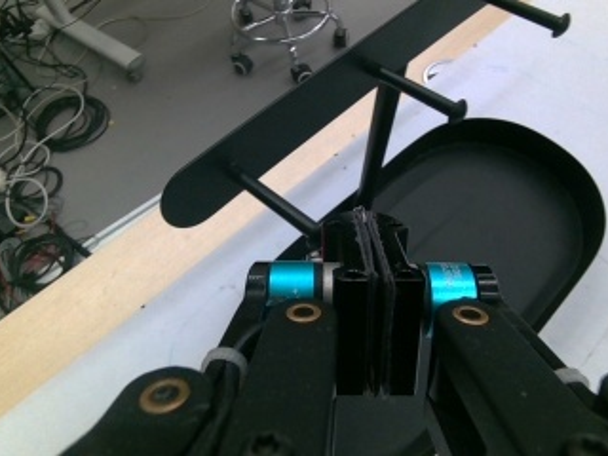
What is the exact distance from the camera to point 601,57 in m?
0.401

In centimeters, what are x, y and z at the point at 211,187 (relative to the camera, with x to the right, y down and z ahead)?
(-2.9, -1.3, 13.4)

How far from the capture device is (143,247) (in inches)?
14.01

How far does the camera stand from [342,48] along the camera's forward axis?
1.430 m

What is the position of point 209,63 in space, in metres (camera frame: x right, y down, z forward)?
(-0.329, -0.579, 1.463)

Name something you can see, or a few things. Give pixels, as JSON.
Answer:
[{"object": "peg", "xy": [274, 200]}]

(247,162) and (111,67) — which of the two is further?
(111,67)

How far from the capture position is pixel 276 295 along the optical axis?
8.5cm

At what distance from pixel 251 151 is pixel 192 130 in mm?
1261

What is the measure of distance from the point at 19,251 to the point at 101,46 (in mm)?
760

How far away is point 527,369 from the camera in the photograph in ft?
0.185

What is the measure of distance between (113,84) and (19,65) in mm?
372

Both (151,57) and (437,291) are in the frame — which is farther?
(151,57)

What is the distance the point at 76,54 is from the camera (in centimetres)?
153.1

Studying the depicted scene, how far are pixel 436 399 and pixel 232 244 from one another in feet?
0.888

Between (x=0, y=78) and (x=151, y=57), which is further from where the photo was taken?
(x=151, y=57)

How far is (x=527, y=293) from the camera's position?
291 millimetres

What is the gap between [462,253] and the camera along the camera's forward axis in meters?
0.309
